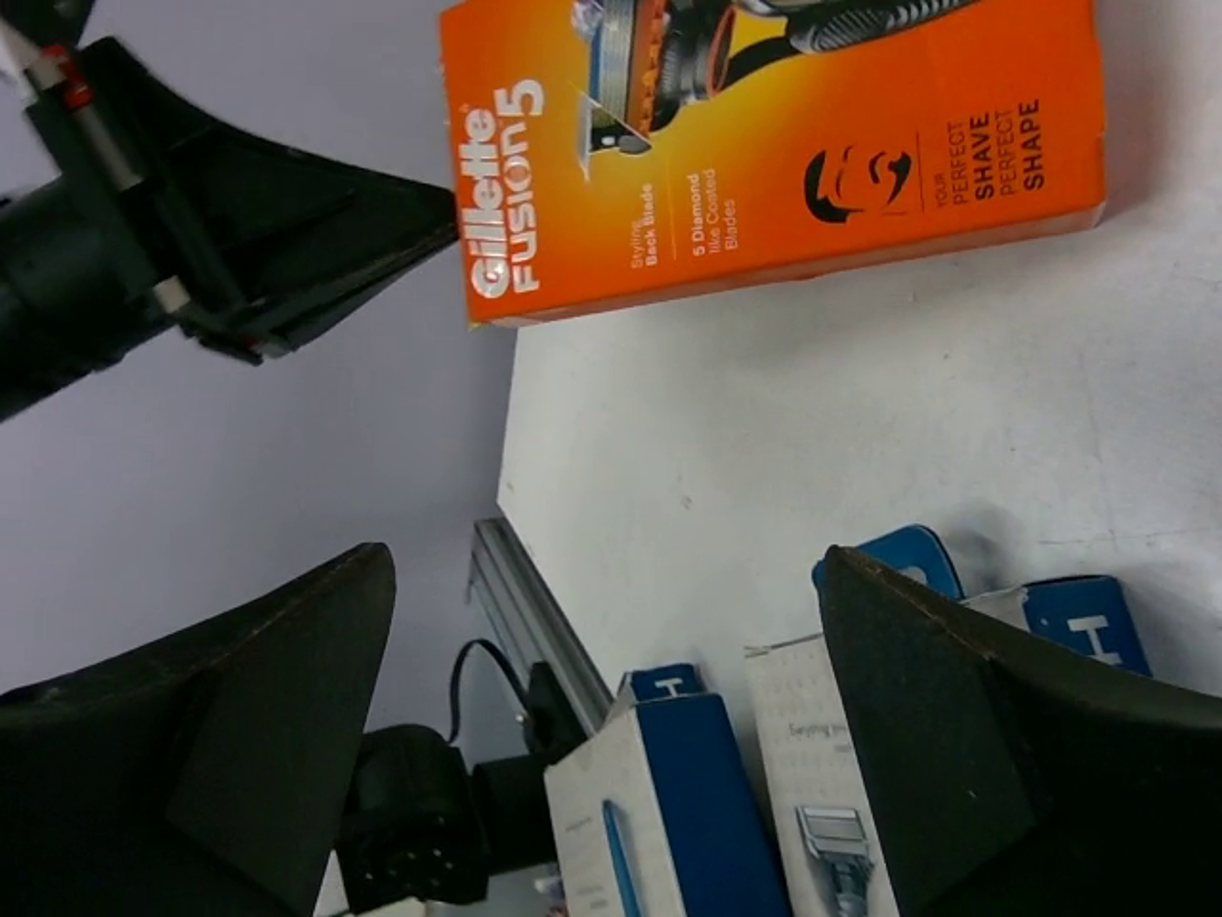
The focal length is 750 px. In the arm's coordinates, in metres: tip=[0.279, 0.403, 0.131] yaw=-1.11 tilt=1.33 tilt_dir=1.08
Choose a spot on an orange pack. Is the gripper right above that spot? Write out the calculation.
Orange pack: pixel (655, 148)
Going straight down, the gripper lands at: (1014, 537)
Gap right in the image ≈ -0.042 m
Gap up in the image ≈ 0.106 m
Image right, in the arm's axes = (cos(yaw), sin(yaw)) = (cos(-1.11), sin(-1.11)) = (0.445, -0.896)
Image up, in the arm's axes = (-sin(yaw), cos(yaw)) = (0.896, 0.445)
Move = gap right × image right + gap up × image up = -0.042 × (0.445, -0.896) + 0.106 × (0.896, 0.445) = (0.076, 0.085) m
Goal = tip + move = (0.279, 0.403) + (0.076, 0.085) = (0.355, 0.488) m
Length of the move = √(0.076² + 0.085²) = 0.114 m
Lined up (within 0.02 m)? 0.114 ≥ 0.02, so no
